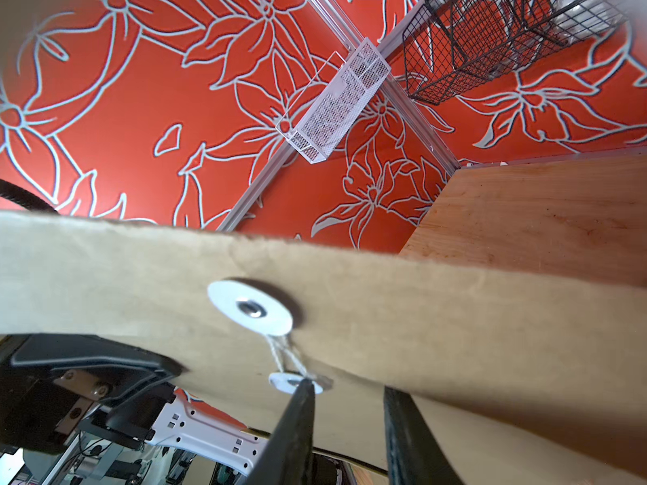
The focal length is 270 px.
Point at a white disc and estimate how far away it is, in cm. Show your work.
Position in the image: (256, 310)
Opposite edges: (208, 286), (291, 328)
Size in the image = √((291 - 208)² + (328 - 286)²) = 93 px
Actual size ≈ 2.5 cm
Depth = focal length · actual size / size in the image = 270 · 2.5 / 93 = 7.3 cm
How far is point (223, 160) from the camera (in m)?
0.655
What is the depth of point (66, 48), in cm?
52.9
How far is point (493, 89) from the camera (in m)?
0.581
